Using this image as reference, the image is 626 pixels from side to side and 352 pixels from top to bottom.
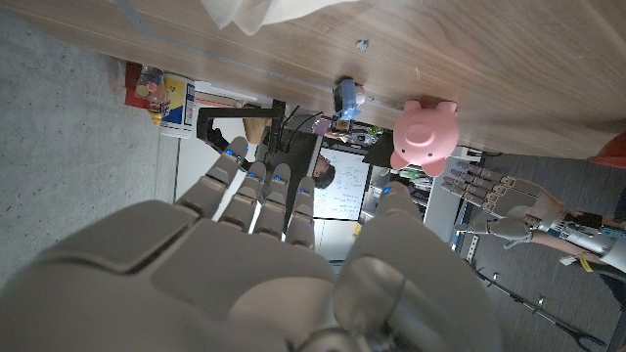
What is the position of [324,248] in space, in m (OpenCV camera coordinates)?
(0.217, 0.872, 3.021)

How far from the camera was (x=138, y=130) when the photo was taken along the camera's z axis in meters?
1.032

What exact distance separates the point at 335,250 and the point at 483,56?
3.051 m

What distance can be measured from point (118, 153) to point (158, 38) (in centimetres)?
71.7

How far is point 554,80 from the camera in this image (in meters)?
0.260

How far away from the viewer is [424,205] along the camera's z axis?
7.761 ft

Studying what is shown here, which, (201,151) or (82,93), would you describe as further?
(201,151)

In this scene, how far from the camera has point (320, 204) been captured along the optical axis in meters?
2.602

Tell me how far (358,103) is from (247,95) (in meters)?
0.428

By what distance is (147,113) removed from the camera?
3.662ft

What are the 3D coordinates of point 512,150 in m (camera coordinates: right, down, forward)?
(0.776, -0.110, 0.827)

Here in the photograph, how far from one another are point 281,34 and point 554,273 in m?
2.416

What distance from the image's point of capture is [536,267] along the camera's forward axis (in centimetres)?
170.7

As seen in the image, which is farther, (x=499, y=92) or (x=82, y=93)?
(x=82, y=93)

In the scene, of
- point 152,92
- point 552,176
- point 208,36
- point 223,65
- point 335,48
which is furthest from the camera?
point 552,176

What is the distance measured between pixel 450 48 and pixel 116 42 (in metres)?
0.558

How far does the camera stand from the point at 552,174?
1667mm

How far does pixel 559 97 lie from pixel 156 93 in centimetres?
101.7

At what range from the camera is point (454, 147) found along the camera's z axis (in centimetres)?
41.1

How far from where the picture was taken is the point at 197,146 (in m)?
2.184

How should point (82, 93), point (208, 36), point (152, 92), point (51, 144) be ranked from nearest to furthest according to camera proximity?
point (208, 36)
point (51, 144)
point (82, 93)
point (152, 92)

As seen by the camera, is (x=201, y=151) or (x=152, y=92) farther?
(x=201, y=151)

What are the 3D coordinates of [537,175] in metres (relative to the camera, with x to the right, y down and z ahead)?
(1.839, -0.043, 1.742)
